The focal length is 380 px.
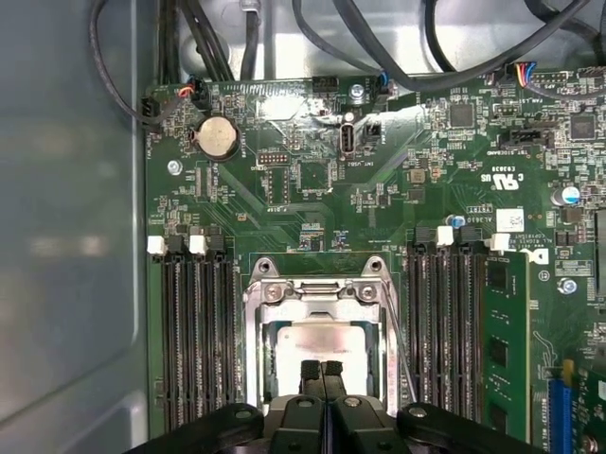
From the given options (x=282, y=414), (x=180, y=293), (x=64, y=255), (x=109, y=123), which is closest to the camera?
(x=282, y=414)

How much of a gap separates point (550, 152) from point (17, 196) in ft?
0.735

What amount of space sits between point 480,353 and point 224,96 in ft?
0.589

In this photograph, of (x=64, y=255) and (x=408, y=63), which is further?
(x=408, y=63)

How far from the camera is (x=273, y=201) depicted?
191 millimetres

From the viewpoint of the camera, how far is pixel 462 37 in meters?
0.199

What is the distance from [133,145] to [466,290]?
180 mm

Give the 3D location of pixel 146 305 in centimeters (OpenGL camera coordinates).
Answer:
(-8.0, -3.8, -19.3)

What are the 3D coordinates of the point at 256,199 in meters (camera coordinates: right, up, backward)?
(-0.023, 0.016, -0.192)

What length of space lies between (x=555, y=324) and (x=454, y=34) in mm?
158

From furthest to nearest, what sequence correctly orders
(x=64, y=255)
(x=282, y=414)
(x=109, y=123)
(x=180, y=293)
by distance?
(x=180, y=293)
(x=109, y=123)
(x=64, y=255)
(x=282, y=414)

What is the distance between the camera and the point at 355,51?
202 mm

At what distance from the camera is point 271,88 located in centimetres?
19.2

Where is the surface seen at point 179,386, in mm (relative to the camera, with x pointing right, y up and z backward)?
(-62, -80, -192)

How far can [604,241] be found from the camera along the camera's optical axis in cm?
17.7

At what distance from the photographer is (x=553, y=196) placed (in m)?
0.182

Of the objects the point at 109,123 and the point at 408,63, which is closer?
the point at 109,123

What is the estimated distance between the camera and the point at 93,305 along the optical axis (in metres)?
0.156

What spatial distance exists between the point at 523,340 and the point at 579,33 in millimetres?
150

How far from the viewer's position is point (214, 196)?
0.193 meters

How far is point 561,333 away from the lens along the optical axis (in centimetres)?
18.1

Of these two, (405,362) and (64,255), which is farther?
(405,362)

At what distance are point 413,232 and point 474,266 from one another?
33mm
